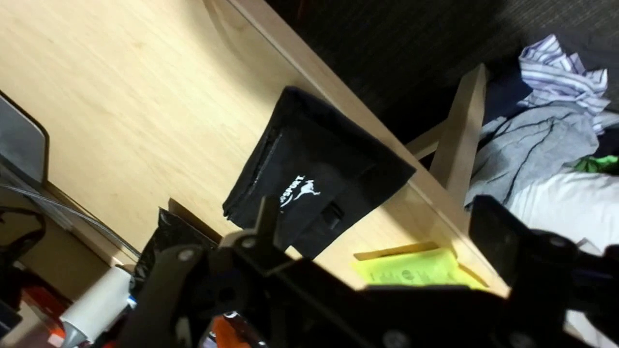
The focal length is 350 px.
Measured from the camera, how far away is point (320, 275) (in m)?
0.093

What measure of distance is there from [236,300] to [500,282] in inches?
9.20

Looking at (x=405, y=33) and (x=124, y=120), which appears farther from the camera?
(x=405, y=33)

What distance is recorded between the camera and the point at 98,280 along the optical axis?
60.3cm

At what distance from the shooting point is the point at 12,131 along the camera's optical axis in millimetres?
489

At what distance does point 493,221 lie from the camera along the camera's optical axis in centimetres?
14.3

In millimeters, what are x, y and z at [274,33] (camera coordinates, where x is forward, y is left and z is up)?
(231, 24, 92)

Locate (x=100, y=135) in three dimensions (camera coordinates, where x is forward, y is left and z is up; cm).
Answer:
(40.8, 24.2, 4.5)

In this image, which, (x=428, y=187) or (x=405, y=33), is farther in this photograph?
(x=405, y=33)

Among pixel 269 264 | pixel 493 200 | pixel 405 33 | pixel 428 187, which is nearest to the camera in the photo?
pixel 269 264

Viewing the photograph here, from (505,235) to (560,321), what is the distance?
6.3 centimetres

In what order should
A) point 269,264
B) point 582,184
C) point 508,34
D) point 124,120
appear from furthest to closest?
1. point 508,34
2. point 582,184
3. point 124,120
4. point 269,264

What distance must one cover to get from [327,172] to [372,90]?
0.893 m

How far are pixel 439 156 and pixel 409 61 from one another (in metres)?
0.414

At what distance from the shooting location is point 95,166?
46.5 centimetres

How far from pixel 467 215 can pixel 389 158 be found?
9.3 cm

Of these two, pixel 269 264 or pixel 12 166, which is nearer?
pixel 269 264

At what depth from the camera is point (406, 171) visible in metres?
0.229

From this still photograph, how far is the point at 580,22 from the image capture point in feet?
2.505

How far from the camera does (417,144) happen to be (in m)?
0.856

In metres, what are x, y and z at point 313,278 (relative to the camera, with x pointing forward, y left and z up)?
(0.092, 0.000, -0.027)

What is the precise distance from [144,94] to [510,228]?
312 millimetres

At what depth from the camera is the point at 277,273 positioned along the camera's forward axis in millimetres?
93
